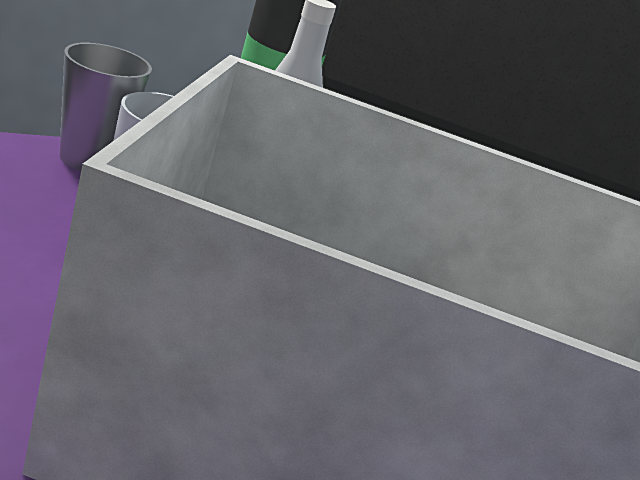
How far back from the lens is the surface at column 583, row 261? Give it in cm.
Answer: 73.4 cm
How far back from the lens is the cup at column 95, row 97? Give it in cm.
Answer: 93.9 cm
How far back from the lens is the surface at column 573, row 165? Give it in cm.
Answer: 407.3 cm
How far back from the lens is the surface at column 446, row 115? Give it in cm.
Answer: 411.9 cm
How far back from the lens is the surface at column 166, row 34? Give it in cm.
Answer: 138.9 cm
